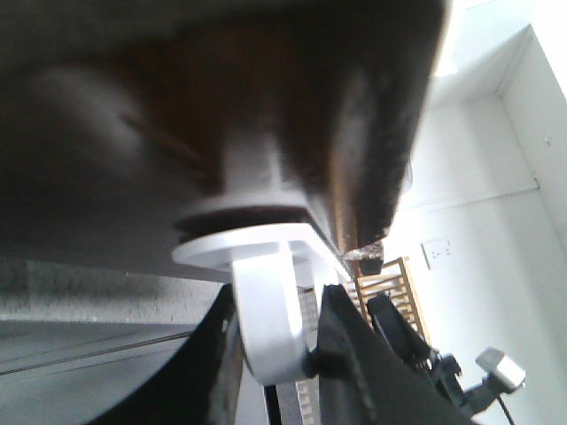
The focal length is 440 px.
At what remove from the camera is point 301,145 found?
62mm

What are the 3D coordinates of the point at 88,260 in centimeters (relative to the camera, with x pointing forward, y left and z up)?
(11.6, 5.2, -1.7)

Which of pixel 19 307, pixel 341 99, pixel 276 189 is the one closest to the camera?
pixel 341 99

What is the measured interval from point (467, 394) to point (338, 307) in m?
0.409

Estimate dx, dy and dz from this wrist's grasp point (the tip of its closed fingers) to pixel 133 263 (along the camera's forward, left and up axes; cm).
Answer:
(1.0, 4.3, 1.3)

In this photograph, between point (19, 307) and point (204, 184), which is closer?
point (204, 184)

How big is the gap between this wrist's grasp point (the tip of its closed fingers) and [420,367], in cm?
34.6

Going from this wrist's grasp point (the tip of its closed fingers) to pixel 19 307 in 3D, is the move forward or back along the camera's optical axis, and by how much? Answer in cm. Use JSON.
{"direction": "forward", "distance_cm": 7.1}

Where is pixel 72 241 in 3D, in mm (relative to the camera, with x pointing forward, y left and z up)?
(96, 46, -10)

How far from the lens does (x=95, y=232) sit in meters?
0.091

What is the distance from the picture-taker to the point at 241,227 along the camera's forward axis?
94 millimetres

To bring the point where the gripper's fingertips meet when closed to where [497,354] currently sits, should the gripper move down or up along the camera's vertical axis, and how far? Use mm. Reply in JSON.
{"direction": "down", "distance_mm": 127}

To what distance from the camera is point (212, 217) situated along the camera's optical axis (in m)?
0.086

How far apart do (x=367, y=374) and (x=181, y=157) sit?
4.2 cm

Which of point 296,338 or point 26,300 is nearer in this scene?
point 296,338

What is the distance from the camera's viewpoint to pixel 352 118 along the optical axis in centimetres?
5.7

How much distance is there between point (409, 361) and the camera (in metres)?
0.415

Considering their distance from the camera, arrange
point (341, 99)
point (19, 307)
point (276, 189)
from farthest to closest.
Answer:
point (19, 307)
point (276, 189)
point (341, 99)

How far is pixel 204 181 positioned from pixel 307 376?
3.7 cm

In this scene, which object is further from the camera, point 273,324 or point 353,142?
point 273,324

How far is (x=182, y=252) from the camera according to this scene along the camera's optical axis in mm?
89

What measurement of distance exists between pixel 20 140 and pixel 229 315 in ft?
0.168

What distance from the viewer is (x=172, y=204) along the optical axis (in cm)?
7.8

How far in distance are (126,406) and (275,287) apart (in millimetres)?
37

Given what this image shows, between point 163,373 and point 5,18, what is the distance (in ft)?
0.166

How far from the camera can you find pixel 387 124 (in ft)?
0.199

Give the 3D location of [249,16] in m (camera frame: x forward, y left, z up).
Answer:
(0.040, 0.003, 0.016)
